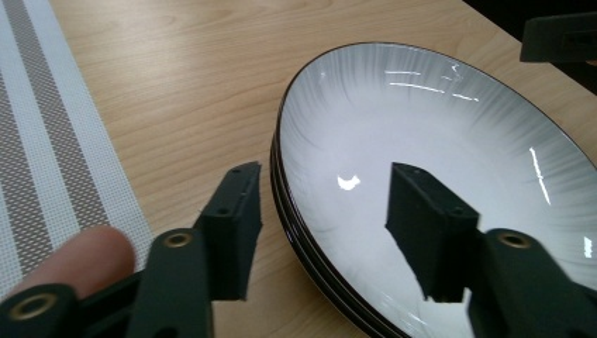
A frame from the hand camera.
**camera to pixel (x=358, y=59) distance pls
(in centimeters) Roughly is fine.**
Roughly 19 cm from the viewpoint.

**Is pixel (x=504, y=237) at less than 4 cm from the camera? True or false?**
False.

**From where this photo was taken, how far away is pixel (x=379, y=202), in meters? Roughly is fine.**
Estimated at 0.17 m.

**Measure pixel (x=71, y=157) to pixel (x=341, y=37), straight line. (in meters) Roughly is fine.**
About 0.24 m apart.

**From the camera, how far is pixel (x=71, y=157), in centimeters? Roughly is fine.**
The depth is 16 cm.

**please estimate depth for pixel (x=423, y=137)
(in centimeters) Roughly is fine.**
Roughly 20 cm from the viewpoint.

